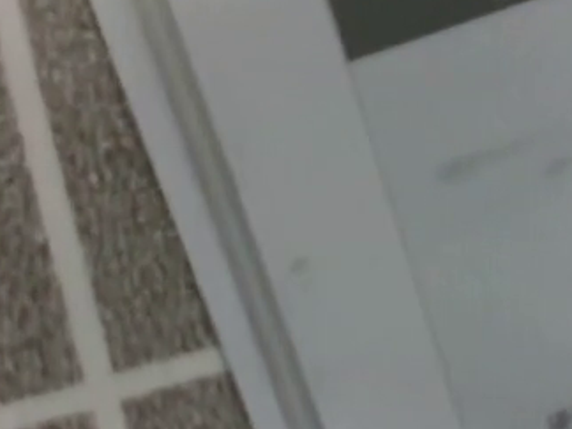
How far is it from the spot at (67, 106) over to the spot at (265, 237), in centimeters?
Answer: Estimated: 2.3 centimeters.
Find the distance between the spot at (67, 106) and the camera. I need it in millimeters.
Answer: About 108 millimeters from the camera.
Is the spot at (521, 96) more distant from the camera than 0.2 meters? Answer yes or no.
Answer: no
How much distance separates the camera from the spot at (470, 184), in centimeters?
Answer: About 11.4 centimeters.
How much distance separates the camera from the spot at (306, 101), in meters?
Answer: Depth: 0.112 meters.
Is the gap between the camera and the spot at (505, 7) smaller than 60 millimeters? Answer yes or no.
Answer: no
